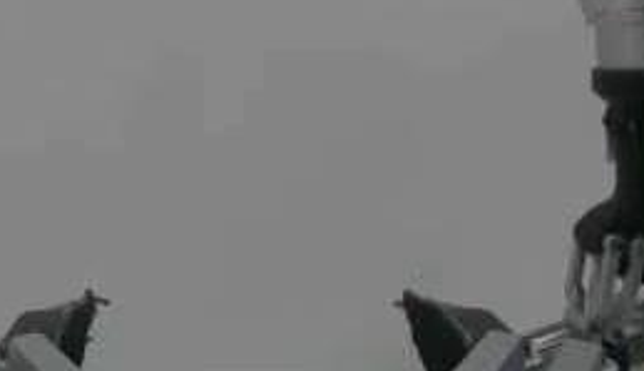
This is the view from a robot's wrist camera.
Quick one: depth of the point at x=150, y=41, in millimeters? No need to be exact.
633mm

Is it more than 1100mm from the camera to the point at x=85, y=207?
No

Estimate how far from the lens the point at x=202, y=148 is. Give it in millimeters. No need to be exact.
645mm

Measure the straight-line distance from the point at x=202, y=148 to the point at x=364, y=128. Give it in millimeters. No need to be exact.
131mm

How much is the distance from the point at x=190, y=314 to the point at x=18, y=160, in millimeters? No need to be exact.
182mm

